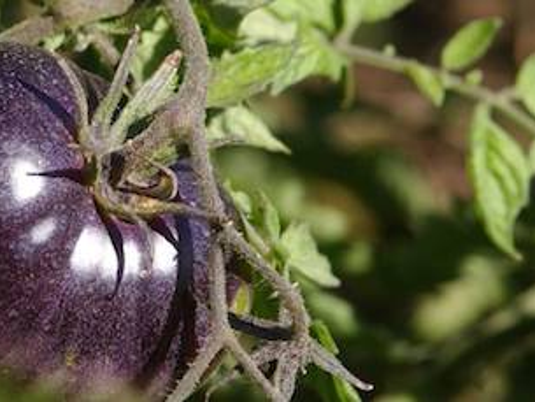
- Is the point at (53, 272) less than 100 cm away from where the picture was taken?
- Yep.
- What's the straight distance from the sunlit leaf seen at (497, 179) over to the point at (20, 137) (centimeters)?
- 20.6 cm.
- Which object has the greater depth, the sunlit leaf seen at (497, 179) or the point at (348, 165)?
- The point at (348, 165).
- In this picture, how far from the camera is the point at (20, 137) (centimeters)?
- 62.8 cm.
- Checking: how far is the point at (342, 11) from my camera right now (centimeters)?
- 78.8 cm.
